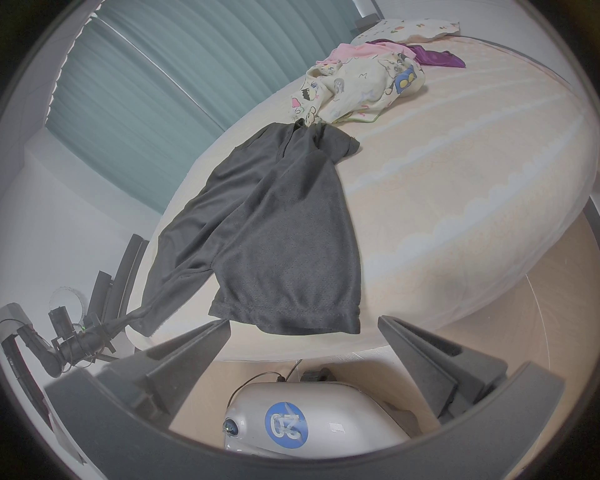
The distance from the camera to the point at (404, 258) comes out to 3.9 inches.
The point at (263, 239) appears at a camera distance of 6.5 inches.
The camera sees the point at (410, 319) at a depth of 3.7 inches.
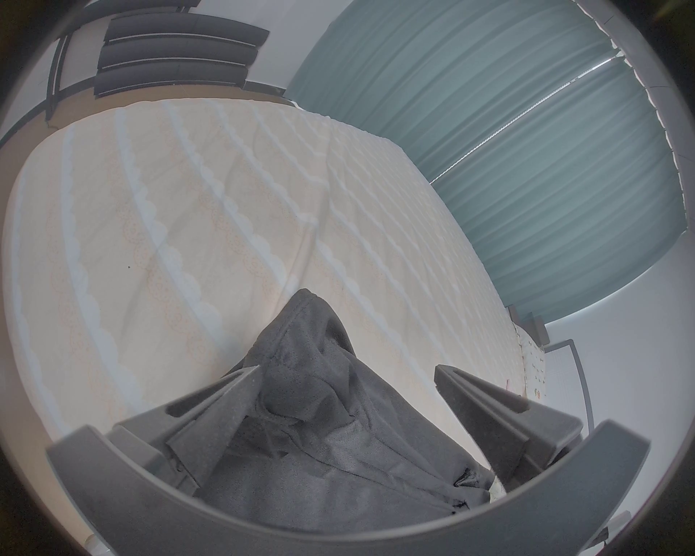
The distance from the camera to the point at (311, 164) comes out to 11.7 inches.
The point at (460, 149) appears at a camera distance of 41.0 inches.
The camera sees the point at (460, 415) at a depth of 2.5 inches.
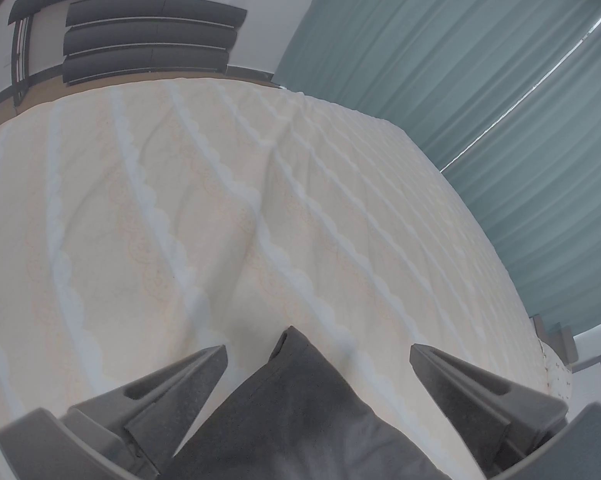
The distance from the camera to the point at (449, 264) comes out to 12.3 inches.
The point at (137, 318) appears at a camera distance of 3.7 inches.
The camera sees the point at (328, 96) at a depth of 56.3 inches.
